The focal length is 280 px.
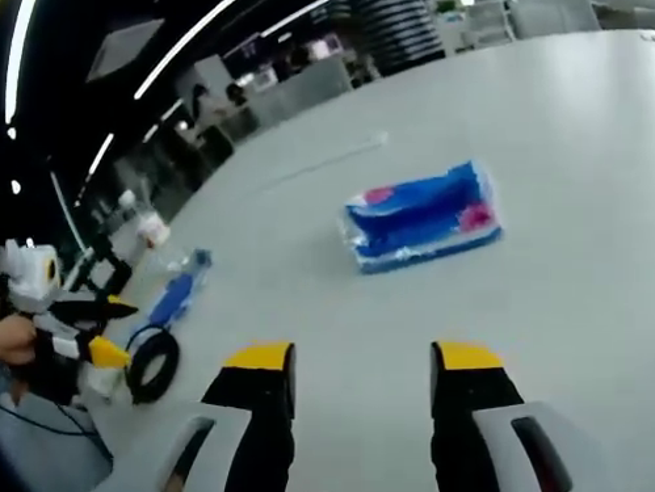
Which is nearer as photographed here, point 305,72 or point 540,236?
point 540,236

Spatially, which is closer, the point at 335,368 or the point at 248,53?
the point at 335,368

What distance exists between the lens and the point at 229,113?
7.991 ft

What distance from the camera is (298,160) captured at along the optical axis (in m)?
0.57

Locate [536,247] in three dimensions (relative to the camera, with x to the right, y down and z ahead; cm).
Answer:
(15.4, 0.5, 16.5)

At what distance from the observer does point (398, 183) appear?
31.9cm

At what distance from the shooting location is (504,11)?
1635 millimetres

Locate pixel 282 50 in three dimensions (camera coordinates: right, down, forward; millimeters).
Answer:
(-634, -2424, 2840)

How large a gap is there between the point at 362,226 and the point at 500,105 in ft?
1.04

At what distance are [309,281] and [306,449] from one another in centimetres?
16.1

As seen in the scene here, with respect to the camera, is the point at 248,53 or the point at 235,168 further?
the point at 248,53

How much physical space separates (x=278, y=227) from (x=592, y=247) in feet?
1.21

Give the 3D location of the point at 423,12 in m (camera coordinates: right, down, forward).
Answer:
(0.446, -1.150, 0.950)

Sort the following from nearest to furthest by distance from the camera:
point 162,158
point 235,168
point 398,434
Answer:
point 398,434
point 235,168
point 162,158

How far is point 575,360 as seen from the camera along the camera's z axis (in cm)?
10.0

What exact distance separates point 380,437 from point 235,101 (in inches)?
117.36

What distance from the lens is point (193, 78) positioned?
370.5 cm

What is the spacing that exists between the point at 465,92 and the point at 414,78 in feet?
1.02

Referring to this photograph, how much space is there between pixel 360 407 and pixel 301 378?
56 millimetres

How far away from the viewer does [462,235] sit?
0.21m

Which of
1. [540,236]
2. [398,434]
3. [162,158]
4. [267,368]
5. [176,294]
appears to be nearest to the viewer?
[267,368]

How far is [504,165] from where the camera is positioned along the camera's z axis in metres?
0.24

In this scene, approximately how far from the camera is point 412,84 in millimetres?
619
